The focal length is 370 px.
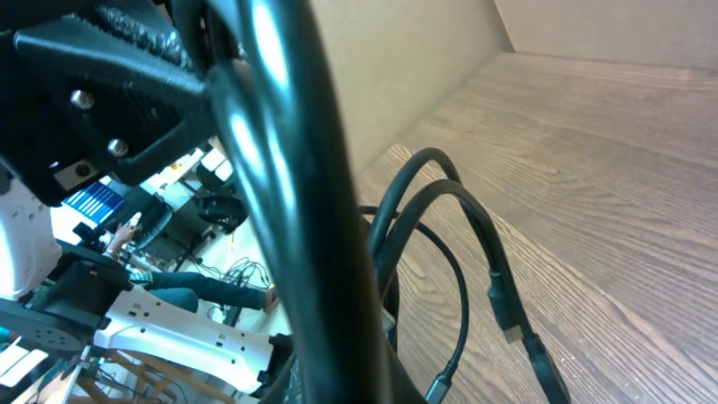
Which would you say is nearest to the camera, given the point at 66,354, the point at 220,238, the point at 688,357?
the point at 688,357

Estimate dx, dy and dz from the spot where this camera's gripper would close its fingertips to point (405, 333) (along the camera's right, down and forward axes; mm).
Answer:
(79, 178, 483)

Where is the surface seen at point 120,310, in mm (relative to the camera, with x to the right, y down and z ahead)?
(-263, 123, 404)

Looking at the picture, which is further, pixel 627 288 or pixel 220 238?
pixel 220 238

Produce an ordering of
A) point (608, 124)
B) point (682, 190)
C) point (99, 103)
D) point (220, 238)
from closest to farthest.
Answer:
point (99, 103), point (682, 190), point (608, 124), point (220, 238)

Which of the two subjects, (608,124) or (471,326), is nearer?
(471,326)

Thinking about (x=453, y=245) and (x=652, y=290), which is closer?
(x=652, y=290)

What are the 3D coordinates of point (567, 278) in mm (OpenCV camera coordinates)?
(279, 104, 477)

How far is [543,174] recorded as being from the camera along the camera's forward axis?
619 millimetres

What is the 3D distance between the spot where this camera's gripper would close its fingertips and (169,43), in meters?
0.113

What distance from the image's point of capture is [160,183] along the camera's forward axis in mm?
3516

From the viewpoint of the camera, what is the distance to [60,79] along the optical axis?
0.131 metres

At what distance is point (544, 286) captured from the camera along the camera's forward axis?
489mm

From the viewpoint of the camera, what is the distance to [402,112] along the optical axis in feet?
3.304

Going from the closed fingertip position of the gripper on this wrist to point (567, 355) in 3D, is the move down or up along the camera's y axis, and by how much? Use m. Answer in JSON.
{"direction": "down", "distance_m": 0.145}

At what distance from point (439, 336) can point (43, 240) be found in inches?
19.31

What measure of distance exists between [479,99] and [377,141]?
288 mm

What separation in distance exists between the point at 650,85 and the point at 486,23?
469 mm

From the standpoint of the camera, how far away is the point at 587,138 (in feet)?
2.010

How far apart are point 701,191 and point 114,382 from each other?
2.552 metres

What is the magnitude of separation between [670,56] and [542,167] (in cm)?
26.7

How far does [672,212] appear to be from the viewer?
0.451 m

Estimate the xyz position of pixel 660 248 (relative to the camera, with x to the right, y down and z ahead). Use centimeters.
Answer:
(36.5, 5.8, 43.3)

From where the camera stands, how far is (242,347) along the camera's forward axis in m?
0.455

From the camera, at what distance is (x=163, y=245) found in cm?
361.5

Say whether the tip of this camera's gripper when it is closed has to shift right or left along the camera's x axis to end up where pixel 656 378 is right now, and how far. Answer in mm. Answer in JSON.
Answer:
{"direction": "right", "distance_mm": 299}

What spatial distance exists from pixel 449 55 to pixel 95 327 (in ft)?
3.108
